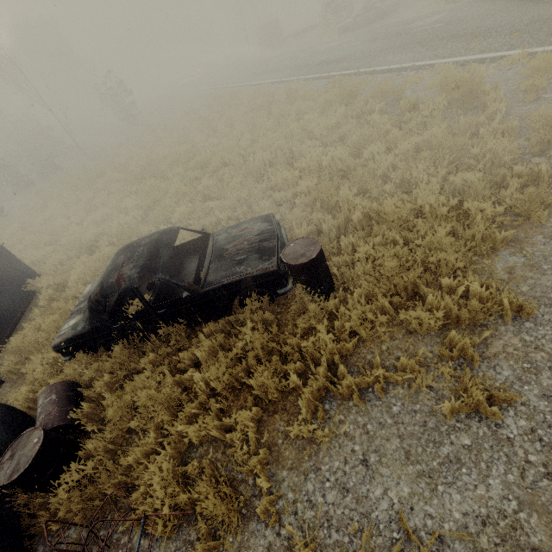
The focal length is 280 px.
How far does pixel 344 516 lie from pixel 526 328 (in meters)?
2.66

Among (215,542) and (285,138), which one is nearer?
(215,542)

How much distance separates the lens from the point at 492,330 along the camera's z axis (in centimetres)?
303

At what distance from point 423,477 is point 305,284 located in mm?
2422

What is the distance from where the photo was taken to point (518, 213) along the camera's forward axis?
4.04 meters

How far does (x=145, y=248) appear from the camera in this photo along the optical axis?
175 inches

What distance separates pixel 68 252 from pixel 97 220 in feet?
5.96

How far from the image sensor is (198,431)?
312cm

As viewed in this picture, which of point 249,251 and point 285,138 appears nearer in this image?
point 249,251

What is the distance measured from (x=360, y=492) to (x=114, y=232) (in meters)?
8.76

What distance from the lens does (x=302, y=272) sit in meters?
3.80

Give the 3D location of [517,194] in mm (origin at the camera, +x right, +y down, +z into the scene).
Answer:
(3260, -1098, 3719)

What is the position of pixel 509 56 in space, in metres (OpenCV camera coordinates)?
(5.97, -5.62, 7.06)

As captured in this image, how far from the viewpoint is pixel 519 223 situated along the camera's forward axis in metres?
3.89

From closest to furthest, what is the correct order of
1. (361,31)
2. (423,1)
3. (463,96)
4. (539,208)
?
1. (539,208)
2. (463,96)
3. (361,31)
4. (423,1)

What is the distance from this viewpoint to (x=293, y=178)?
6.43 m

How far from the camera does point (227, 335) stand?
4453 millimetres

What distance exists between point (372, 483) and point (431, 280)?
8.29ft

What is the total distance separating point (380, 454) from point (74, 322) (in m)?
5.09

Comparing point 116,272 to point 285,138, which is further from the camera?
point 285,138

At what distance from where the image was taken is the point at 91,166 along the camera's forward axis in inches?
766

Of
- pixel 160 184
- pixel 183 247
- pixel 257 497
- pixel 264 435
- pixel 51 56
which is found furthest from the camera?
pixel 51 56
